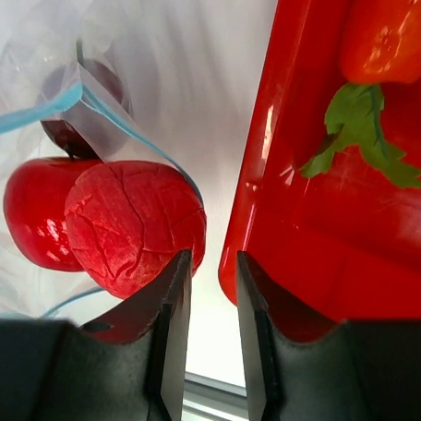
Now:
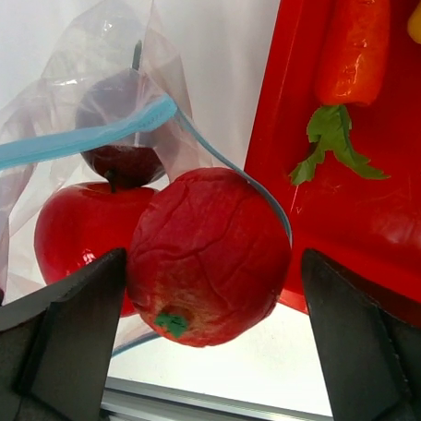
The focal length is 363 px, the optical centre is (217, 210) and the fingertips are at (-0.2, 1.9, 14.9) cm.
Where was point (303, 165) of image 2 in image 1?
[318, 157]
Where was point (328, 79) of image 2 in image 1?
[357, 50]
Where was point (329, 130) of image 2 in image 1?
[354, 117]
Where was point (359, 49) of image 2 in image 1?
[407, 5]
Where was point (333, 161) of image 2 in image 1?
[358, 155]
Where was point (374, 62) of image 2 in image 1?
out of view
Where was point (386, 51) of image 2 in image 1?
out of view
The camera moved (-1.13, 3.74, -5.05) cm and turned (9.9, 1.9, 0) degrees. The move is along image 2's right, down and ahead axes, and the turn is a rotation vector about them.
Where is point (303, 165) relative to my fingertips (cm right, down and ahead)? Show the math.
Match in image 1: (318, 157)
Lens distortion: small
Corrected for the turn = (318, 157) rotated by (-9.9, -1.9, 0) degrees = (304, 220)
Disparity in y = 220 − 165 = 55 px
Pixels from centre = 220 − 210 = 10 px
Depth = (focal length × move down − pixels from centre × move ahead) ÷ disparity = (363 × 3.74 − 10 × (-5.05)) ÷ 55 = (1357.62 − (-50.5)) ÷ 55 = 1408.12 ÷ 55 = 25.6 cm
Right of the camera = (x − centre x) × depth ÷ focal length = (303 − 217) × 25.6 ÷ 363 = 6.1 cm
Down from the camera = (y − centre y) × depth ÷ focal length = (165 − 210) × 25.6 ÷ 363 = -3.2 cm
Offset = (right, down, depth) − fingertips = (6.1, -3.2, 25.6) − (-0.2, 1.9, 14.9) = (6.3, -5.1, 10.7) cm
Between the fingers? no
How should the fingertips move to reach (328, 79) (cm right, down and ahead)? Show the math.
Match in image 1: (357, 50)
Lens distortion: small
Corrected for the turn = (357, 50) rotated by (-9.9, -1.9, 0) degrees = (336, 122)
Disparity in y = 122 − 79 = 43 px
Pixels from centre = 122 − 210 = -88 px
Depth = (focal length × move down − pixels from centre × move ahead) ÷ disparity = (363 × 3.74 − (-88) × (-5.05)) ÷ 43 = (1357.62 − 444.4) ÷ 43 = 913.22 ÷ 43 = 21.2 cm
Right of the camera = (x − centre x) × depth ÷ focal length = (328 − 217) × 21.2 ÷ 363 = 6.5 cm
Down from the camera = (y − centre y) × depth ÷ focal length = (79 − 210) × 21.2 ÷ 363 = -7.7 cm
Offset = (right, down, depth) − fingertips = (6.5, -7.7, 21.2) − (-0.2, 1.9, 14.9) = (6.7, -9.6, 6.3) cm
Between the fingers? no
